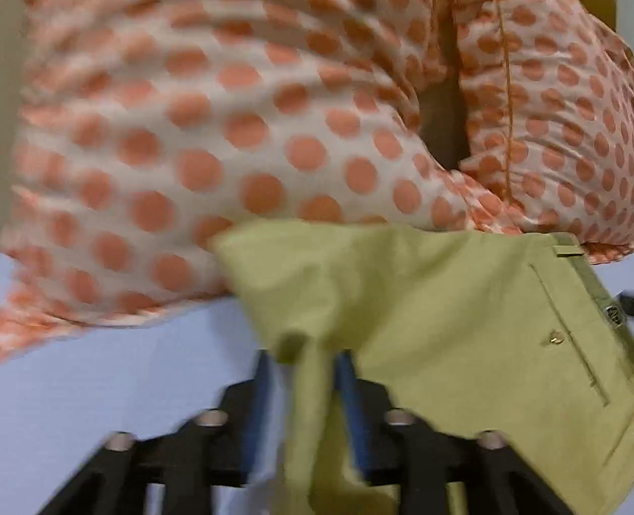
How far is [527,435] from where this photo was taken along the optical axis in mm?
124

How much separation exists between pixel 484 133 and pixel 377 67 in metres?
0.156

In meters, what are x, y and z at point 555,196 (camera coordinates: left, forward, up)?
(-0.254, 0.255, 0.072)

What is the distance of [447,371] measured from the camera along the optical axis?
15.8 cm

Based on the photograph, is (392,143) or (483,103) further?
(483,103)

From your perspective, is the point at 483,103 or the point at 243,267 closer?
the point at 243,267

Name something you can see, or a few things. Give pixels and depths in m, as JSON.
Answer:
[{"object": "white bed sheet", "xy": [70, 399], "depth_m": 0.137}, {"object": "khaki pants", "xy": [448, 318], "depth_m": 0.169}]

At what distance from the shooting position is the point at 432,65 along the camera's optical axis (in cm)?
28.1

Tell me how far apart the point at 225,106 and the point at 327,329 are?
0.154 meters

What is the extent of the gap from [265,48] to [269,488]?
0.277m

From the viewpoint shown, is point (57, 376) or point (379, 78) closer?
point (57, 376)

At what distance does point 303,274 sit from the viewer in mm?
148

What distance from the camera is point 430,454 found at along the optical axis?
6.0 cm

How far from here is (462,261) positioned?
20.0cm

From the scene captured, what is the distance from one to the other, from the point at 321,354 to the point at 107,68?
0.236 meters

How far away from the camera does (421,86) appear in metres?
0.301

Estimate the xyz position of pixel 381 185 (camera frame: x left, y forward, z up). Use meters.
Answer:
(-0.048, 0.222, 0.054)

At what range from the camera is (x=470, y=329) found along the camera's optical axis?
0.555ft
